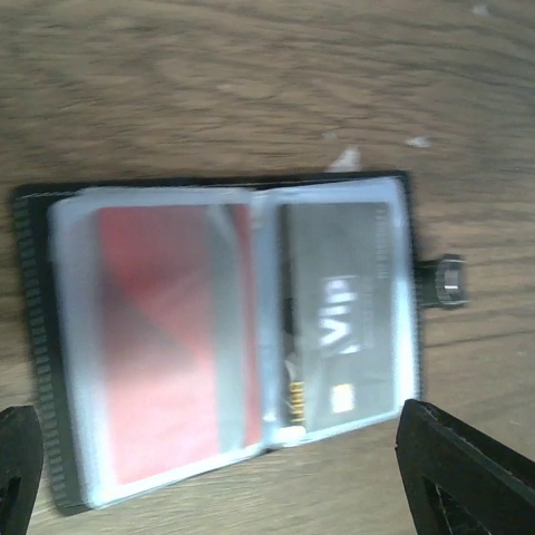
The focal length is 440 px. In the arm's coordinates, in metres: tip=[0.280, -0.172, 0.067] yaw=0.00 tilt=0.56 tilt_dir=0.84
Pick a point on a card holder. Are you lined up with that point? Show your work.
Card holder: at (221, 322)
Going straight down, the gripper lands at: (162, 377)
Offset right in the image ~ 0.020 m
Offset up in the image ~ 0.016 m
Image right, in the arm's axes = (cos(yaw), sin(yaw)) = (cos(0.00), sin(0.00)) = (1.000, 0.000)
Image up, in the arm's axes = (-sin(yaw), cos(yaw)) = (0.000, 1.000)
Move = offset right * image right + offset up * image up = 0.020 * (1.000, 0.000) + 0.016 * (0.000, 1.000) = (0.020, 0.016) m
New position = tip + move = (0.280, -0.172) + (0.020, 0.016) = (0.300, -0.156) m
Length of the move = sqrt(0.020**2 + 0.016**2) = 0.026 m
Lined up (within 0.02 m)? 0.026 >= 0.02, so no
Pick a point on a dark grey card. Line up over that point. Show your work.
Dark grey card: at (338, 247)
Going straight down, the gripper lands at: (162, 377)
Offset right in the image ~ 0.068 m
Offset up in the image ~ 0.041 m
Image right, in the arm's axes = (cos(yaw), sin(yaw)) = (cos(0.00), sin(0.00)) = (1.000, 0.000)
Image up, in the arm's axes = (-sin(yaw), cos(yaw)) = (0.000, 1.000)
Move = offset right * image right + offset up * image up = 0.068 * (1.000, 0.000) + 0.041 * (0.000, 1.000) = (0.068, 0.041) m
New position = tip + move = (0.280, -0.172) + (0.068, 0.041) = (0.348, -0.131) m
Length of the move = sqrt(0.068**2 + 0.041**2) = 0.079 m
Lined up before the move (within 0.02 m)? 0.079 >= 0.02, so no
